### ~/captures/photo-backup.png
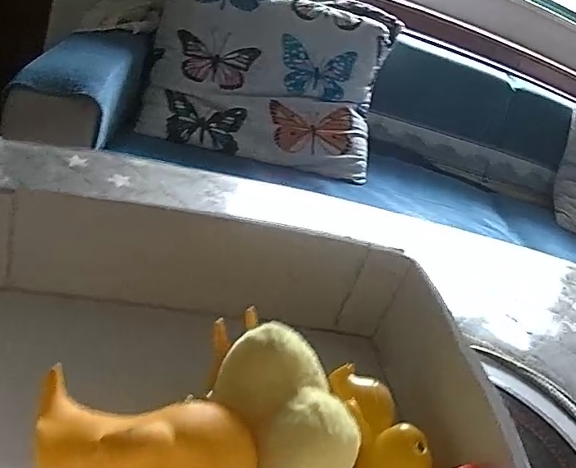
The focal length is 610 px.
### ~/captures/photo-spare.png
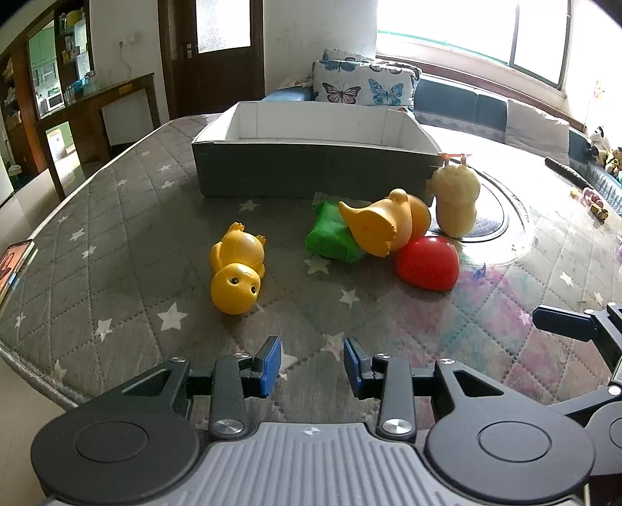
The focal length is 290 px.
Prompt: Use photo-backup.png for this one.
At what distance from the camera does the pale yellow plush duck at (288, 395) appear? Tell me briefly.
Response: I'd estimate 0.26 metres.

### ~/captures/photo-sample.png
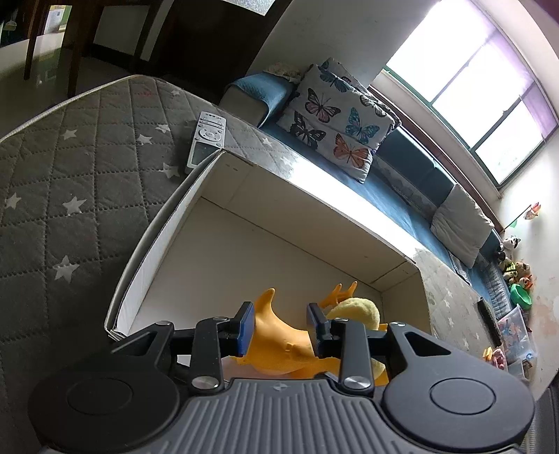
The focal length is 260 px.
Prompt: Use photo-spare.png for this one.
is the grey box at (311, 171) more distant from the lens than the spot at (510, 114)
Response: No.

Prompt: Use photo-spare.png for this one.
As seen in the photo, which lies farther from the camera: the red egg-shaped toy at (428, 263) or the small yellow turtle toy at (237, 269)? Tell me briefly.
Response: My answer is the red egg-shaped toy.

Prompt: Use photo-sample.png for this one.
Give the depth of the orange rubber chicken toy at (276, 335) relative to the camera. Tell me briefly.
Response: Roughly 0.15 metres.

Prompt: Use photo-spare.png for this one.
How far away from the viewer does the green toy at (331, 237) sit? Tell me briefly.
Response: Somewhere near 0.23 metres.

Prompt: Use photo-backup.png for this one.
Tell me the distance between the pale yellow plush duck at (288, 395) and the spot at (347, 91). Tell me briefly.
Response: That's roughly 1.47 metres.

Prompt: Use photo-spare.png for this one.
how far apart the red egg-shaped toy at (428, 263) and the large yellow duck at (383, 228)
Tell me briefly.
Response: approx 0.05 metres

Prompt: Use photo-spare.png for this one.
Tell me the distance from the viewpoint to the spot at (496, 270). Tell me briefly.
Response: The spot at (496, 270) sits about 0.25 metres away.

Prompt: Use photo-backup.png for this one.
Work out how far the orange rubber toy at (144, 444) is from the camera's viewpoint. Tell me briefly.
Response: About 0.21 metres from the camera.

